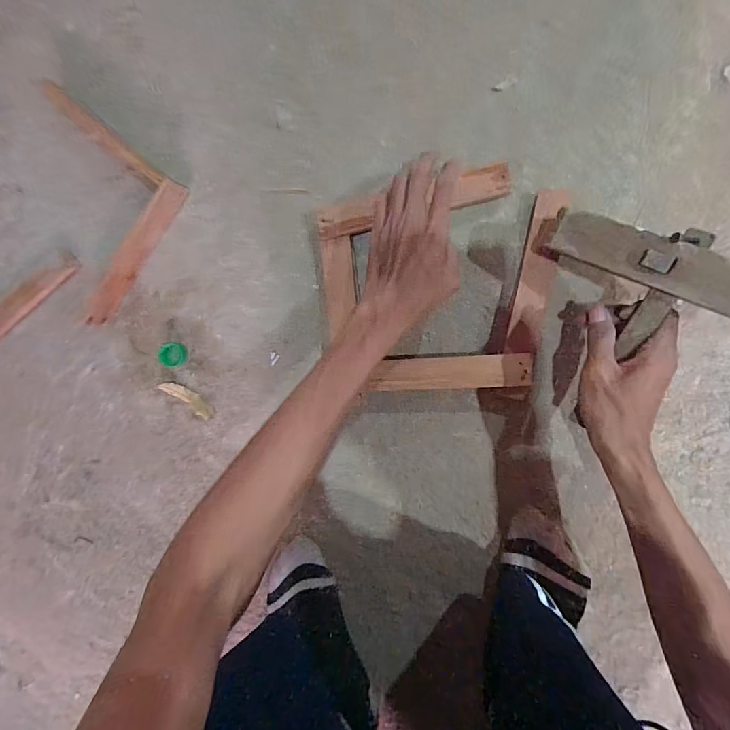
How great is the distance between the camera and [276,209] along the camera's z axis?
0.480 m

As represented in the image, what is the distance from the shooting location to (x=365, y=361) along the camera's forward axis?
34.8 centimetres

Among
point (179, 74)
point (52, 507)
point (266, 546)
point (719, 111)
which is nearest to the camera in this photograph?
point (266, 546)

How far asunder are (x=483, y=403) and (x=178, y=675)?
36.5cm

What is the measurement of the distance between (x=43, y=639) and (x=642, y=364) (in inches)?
33.59

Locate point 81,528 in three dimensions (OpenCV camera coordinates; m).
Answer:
(-0.404, 0.233, 0.566)

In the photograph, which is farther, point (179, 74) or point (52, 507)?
point (52, 507)

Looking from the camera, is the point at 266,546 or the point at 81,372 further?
the point at 81,372

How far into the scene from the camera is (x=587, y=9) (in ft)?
1.328

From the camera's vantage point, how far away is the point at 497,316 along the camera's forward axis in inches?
17.72

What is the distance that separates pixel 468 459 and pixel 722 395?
0.953 feet

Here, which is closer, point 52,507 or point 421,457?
point 421,457

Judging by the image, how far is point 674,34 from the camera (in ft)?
1.347

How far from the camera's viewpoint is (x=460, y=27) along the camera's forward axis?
425 mm

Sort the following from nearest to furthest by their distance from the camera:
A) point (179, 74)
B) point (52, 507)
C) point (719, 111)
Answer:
point (719, 111) → point (179, 74) → point (52, 507)

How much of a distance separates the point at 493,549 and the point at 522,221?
1.231 ft

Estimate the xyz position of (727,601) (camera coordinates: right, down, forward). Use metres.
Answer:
(0.267, 0.175, 0.293)

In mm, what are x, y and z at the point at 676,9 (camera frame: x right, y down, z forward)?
(320, -365, 407)

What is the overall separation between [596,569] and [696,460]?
16.6 centimetres

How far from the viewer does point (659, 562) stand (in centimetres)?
31.8

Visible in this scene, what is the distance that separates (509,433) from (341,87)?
44.5cm

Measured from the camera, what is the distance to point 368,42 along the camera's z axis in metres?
0.448

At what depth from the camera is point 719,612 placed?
0.948ft
